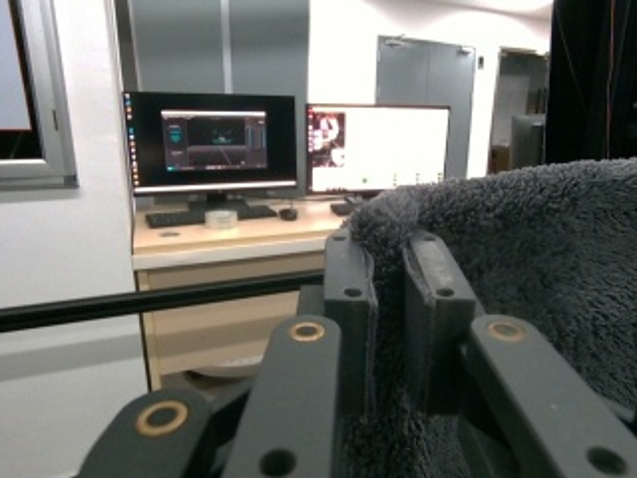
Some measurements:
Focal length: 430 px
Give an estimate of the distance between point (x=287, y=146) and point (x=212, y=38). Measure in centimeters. Looks like 51.8 cm.
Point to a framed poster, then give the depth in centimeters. This image doesn't seem to have a framed poster in it.
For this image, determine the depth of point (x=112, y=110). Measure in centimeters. I'd estimate 109.9 cm.
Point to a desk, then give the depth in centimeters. (x=231, y=239), 130.5 cm
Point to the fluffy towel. (x=572, y=269)
